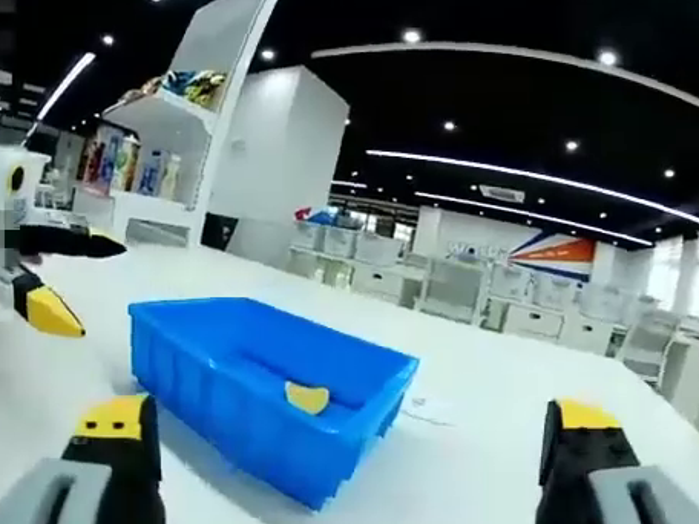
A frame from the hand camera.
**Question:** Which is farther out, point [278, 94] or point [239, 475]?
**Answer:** point [278, 94]

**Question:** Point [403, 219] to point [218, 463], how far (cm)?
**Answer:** around 518.2cm

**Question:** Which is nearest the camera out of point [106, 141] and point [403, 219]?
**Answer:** point [106, 141]

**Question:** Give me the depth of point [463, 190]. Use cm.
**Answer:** around 522.8cm

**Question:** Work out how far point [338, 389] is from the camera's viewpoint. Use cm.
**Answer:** around 31.1cm

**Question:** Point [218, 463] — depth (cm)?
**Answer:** around 18.4cm

